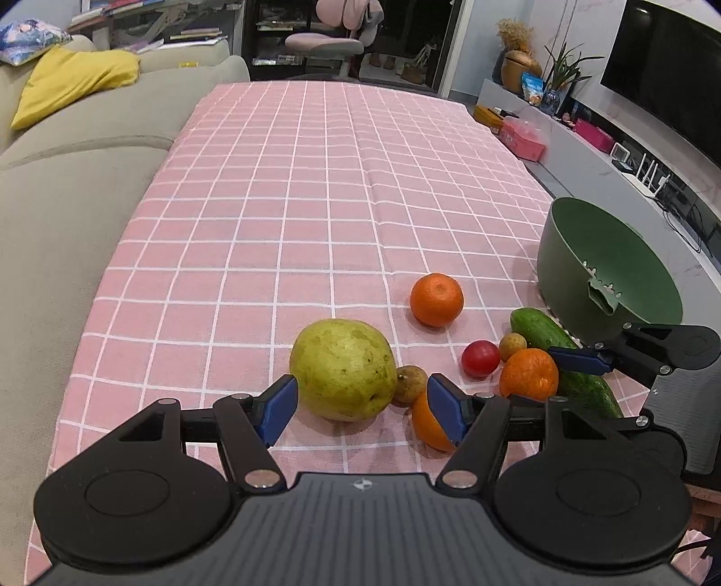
### Please estimate how far point (130,408) lies from point (180,141). Give it in cm. Roughly is fine.
~44 cm

### Work out how far point (117,259) is from the camera's viewpoint. Give it in cm. Roughly is fine.
~26 cm

### Estimate the distance between the camera and the big green pear near (343,368). Give it in cm. Roughly is fine.
~17 cm

